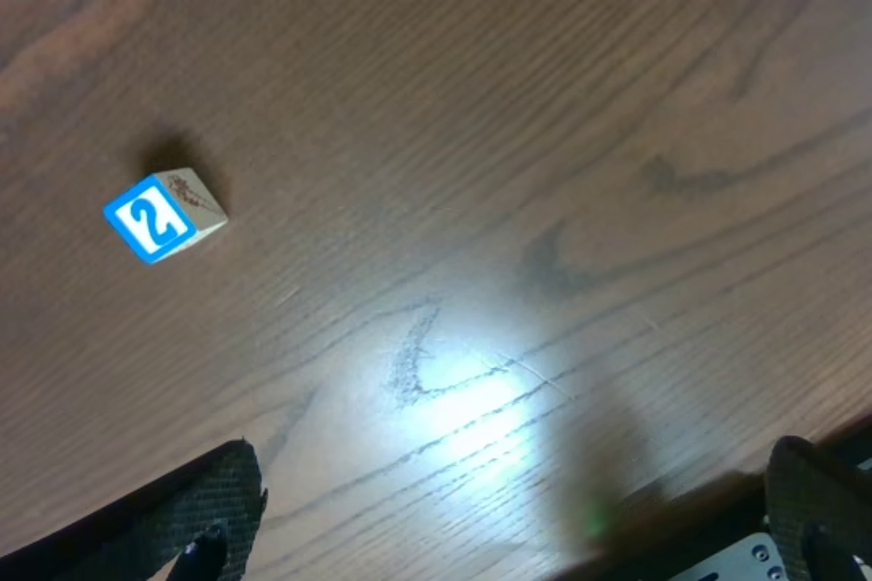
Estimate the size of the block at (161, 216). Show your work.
Real span ≈ 4.0 cm
Opposite edges: (128, 241), (204, 186)
Span in pixels = √((204 − 128)² + (241 − 186)²) = 94 px
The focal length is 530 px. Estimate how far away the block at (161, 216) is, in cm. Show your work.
Depth = focal length × real span ÷ span in pixels = 530 × 4.0 ÷ 94 = 22.6 cm
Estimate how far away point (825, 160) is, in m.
0.257
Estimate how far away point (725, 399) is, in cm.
29.6
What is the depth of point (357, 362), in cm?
28.0
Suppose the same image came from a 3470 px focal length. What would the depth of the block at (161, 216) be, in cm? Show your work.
Depth = focal length × real span ÷ span in pixels = 3470 × 4.0 ÷ 94 = 147.7 cm
